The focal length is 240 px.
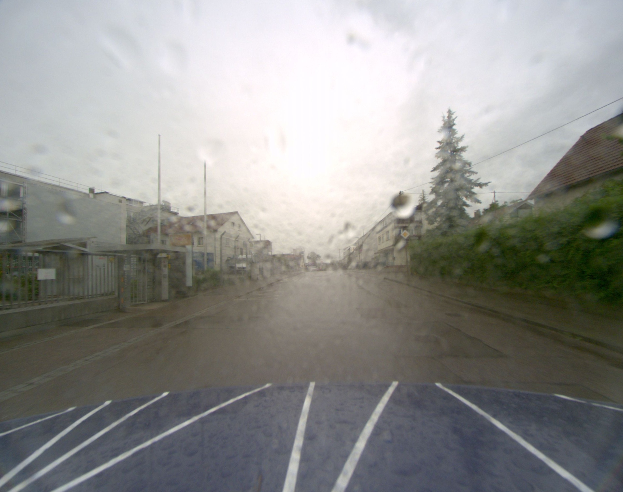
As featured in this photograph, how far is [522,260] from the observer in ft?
25.1

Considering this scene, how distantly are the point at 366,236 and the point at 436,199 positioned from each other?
50.8 metres

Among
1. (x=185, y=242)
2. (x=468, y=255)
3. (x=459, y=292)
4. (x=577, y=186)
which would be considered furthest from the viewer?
(x=577, y=186)

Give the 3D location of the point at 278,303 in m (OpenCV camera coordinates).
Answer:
(-1.32, 2.32, 9.62)

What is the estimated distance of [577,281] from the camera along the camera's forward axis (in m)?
5.98

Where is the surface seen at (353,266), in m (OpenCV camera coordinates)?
(10.87, 5.36, 62.71)

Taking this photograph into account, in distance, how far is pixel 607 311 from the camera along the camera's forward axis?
558cm

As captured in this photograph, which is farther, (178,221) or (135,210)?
(178,221)

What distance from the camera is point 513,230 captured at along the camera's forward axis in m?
8.06

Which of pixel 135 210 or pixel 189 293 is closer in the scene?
pixel 189 293

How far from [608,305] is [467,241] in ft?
17.7

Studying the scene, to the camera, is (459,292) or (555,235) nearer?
(555,235)

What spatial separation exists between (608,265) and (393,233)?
31038mm

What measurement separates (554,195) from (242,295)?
67.7 ft

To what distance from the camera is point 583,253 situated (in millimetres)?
5811

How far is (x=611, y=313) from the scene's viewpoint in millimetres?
5496

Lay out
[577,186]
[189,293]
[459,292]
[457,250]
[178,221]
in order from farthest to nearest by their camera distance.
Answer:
[178,221]
[577,186]
[189,293]
[457,250]
[459,292]

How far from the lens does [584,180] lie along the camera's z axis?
46.0ft

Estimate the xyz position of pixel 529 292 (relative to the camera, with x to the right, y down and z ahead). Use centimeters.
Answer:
(704, 153, 777)

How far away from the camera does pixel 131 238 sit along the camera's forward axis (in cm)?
4302

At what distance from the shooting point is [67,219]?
26.3 m

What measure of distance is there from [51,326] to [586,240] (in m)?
13.9

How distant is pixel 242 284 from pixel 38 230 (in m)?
22.7
